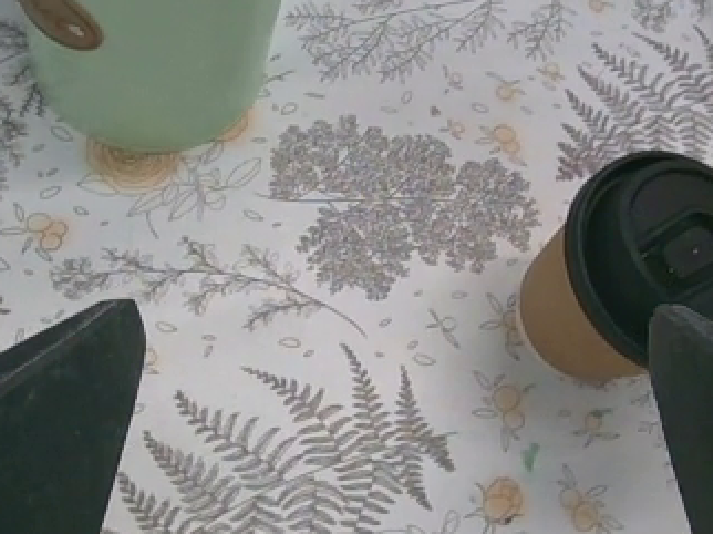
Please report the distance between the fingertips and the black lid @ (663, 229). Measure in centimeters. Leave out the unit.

19.6

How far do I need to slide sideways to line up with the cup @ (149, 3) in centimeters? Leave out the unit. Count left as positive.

+8.2

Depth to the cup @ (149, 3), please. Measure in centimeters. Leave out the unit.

28.4

